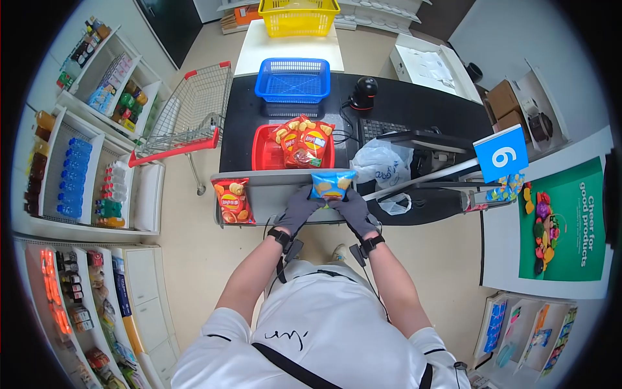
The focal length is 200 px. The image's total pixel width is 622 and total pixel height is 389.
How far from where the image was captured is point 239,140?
75.5 centimetres

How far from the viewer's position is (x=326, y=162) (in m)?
0.729

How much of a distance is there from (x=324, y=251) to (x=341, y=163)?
868mm

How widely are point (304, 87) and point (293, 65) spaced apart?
0.141 m

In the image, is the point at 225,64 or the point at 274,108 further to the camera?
the point at 225,64

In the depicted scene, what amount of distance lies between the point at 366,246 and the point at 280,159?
444mm

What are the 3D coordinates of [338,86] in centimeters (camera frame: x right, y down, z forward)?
(11.0, -52.8, 83.3)

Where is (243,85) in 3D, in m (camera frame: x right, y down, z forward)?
(-0.337, -0.531, 0.784)

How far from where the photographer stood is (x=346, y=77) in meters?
0.847

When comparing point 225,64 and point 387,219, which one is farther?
point 225,64

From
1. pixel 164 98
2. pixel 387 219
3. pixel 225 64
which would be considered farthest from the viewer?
pixel 164 98

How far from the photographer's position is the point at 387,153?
683 mm

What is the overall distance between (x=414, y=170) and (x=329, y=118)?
418 mm

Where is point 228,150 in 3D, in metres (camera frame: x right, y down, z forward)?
(-0.357, -0.198, 0.747)

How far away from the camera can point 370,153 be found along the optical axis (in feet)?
2.244

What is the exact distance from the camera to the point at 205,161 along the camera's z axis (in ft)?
4.653

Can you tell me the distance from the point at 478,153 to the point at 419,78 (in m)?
1.011

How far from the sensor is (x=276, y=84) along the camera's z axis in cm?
78.9

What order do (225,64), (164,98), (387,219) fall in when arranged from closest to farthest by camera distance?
1. (387,219)
2. (225,64)
3. (164,98)

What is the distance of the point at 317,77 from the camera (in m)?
0.811

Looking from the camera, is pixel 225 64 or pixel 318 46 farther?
pixel 225 64

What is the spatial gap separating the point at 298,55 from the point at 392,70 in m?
0.891

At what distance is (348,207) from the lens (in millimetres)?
585
